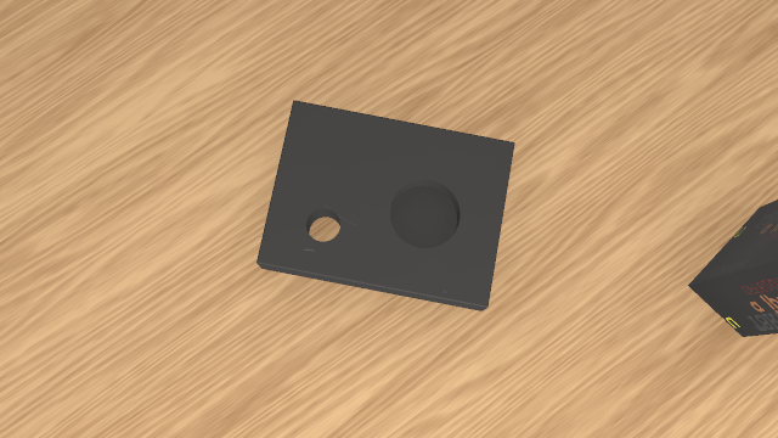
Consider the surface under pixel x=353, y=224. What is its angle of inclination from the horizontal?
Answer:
0°
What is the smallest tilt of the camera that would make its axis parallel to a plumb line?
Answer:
12°
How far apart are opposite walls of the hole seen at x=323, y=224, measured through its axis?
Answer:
1.4 centimeters
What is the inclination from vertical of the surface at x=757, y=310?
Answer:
0°
